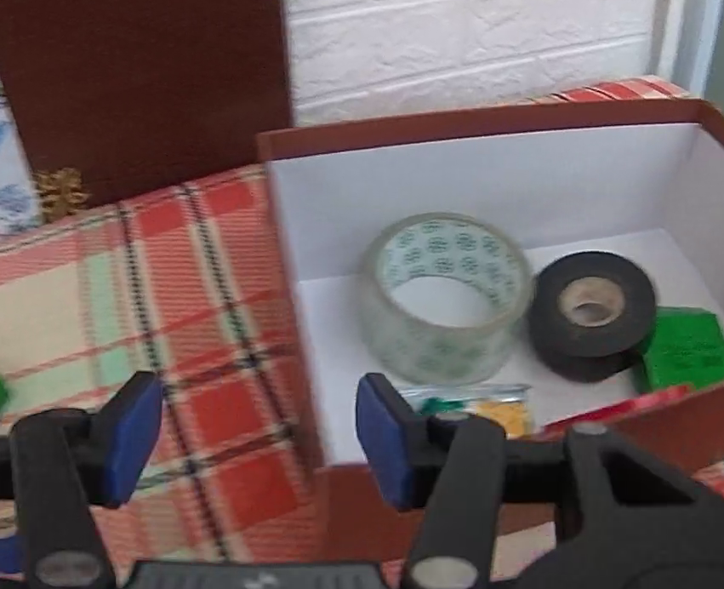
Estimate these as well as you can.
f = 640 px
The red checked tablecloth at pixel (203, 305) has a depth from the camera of 14 inches.
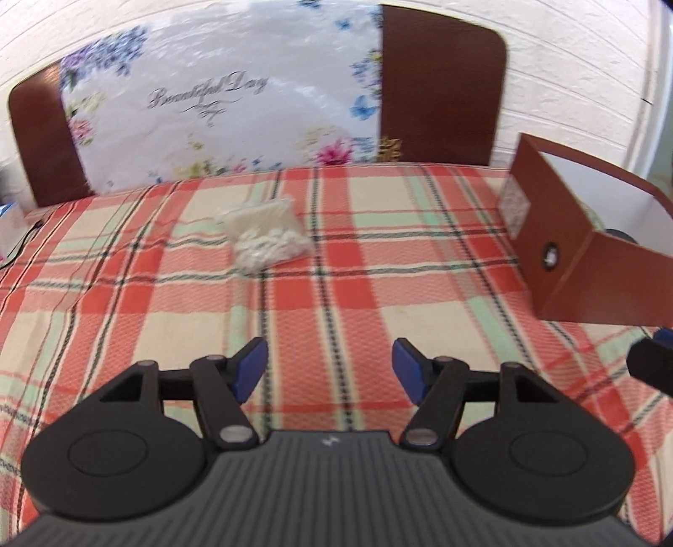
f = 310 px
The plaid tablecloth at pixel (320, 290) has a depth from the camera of 10 inches.
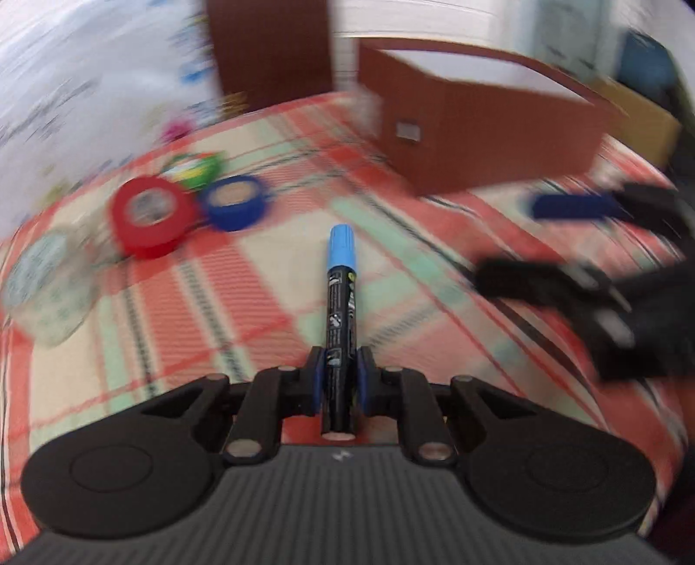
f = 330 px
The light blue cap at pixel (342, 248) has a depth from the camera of 7 inches.
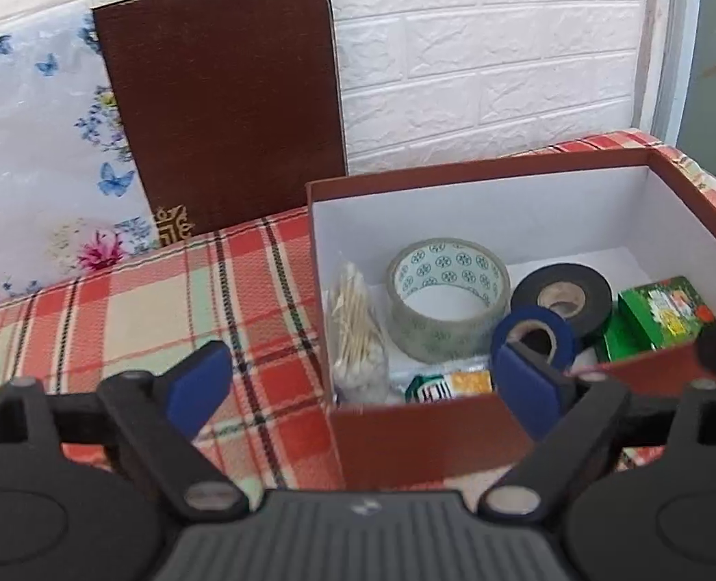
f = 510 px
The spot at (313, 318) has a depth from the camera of 15 inches.
